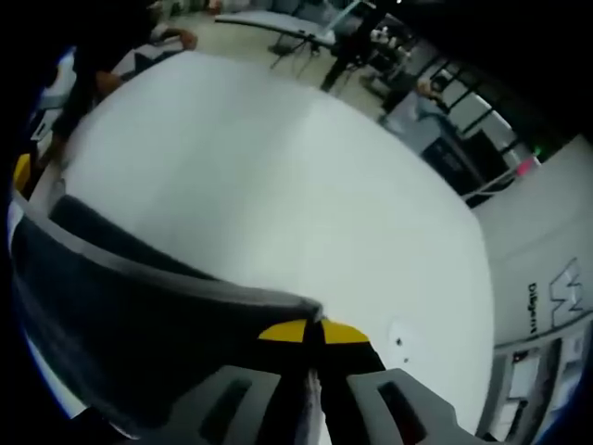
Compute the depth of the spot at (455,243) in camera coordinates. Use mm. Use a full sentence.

The depth of the spot at (455,243) is 390mm.

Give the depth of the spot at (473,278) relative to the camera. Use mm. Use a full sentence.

The estimated depth of the spot at (473,278) from the camera is 392mm.

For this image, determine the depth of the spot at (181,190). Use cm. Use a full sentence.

Seen from the camera, the spot at (181,190) lies at a depth of 16.8cm.

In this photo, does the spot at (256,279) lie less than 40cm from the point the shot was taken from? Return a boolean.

True

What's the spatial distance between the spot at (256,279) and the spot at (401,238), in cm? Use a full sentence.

The actual distance between the spot at (256,279) and the spot at (401,238) is close to 22.8cm.

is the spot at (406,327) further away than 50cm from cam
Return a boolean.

False

